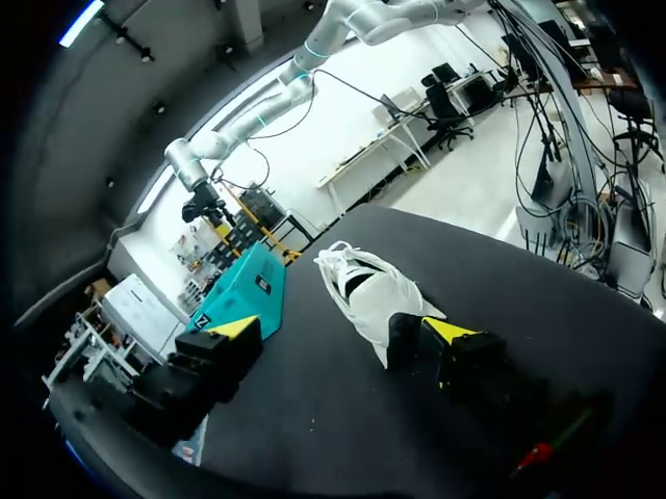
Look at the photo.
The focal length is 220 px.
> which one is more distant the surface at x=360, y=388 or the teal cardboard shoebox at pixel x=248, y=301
The more distant is the teal cardboard shoebox at pixel x=248, y=301.
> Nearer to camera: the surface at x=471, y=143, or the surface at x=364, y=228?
That would be the surface at x=364, y=228.
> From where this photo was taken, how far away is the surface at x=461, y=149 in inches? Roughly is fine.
It's roughly 99 inches from the lens.
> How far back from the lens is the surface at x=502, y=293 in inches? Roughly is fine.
Close to 8 inches.
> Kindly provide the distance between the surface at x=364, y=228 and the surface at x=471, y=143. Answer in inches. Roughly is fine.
About 113 inches apart.
